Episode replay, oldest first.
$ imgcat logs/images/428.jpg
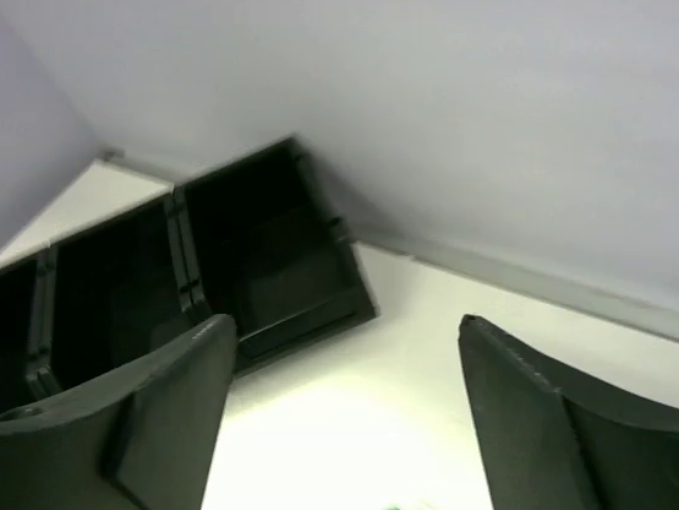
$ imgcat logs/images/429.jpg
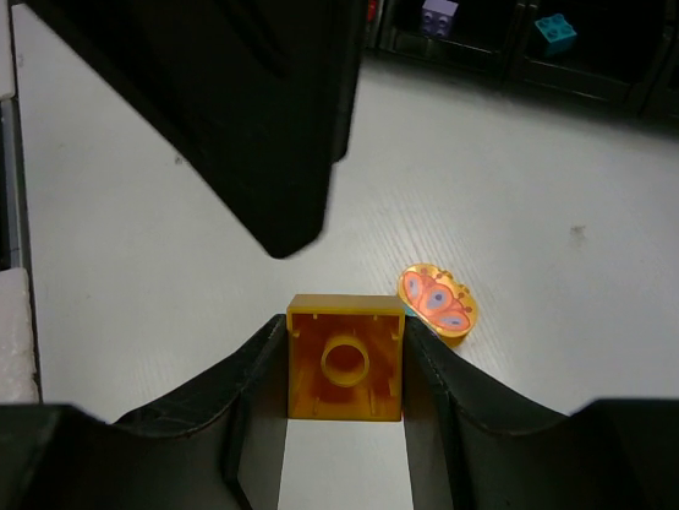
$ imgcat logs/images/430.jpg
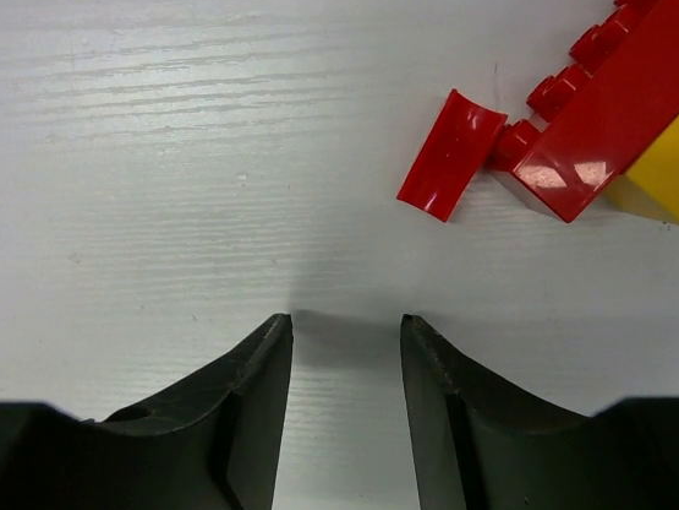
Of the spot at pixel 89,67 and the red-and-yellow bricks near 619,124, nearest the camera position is the red-and-yellow bricks near 619,124.
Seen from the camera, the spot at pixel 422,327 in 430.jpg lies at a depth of 0.130 meters.
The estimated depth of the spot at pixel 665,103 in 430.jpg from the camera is 0.101 meters.
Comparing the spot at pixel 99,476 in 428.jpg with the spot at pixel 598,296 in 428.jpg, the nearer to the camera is the spot at pixel 99,476 in 428.jpg.
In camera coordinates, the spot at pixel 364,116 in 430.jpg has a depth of 0.140 meters.
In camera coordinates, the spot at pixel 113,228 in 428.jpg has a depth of 0.431 meters.
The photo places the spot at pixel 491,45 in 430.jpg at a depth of 0.132 meters.
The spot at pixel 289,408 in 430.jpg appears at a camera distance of 0.160 meters.
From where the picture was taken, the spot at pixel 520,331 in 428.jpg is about 0.353 meters away.
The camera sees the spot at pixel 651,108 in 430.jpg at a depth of 0.102 meters.
